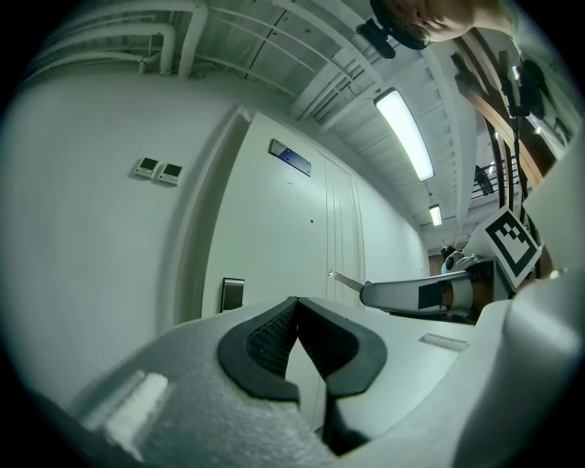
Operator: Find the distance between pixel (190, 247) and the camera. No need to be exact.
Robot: Relative to the camera, pixel (190, 247) sits at a depth of 40cm.
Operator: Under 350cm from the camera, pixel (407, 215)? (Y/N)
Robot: Y
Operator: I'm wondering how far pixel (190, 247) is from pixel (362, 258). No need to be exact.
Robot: Straight-line distance, pixel (362, 258) to pixel (190, 247): 101cm.
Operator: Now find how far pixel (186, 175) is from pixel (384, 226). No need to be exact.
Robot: In the real scene, pixel (384, 226) and pixel (186, 175) are separated by 168cm, point to point.
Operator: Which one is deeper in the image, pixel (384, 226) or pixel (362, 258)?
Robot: For pixel (362, 258) versus pixel (384, 226), the deeper object is pixel (384, 226).
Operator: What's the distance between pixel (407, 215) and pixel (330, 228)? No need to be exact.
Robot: In the real scene, pixel (407, 215) and pixel (330, 228) are separated by 251cm, point to point.
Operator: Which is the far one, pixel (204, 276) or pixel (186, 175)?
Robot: Of pixel (204, 276) and pixel (186, 175), the camera is farther from pixel (186, 175).
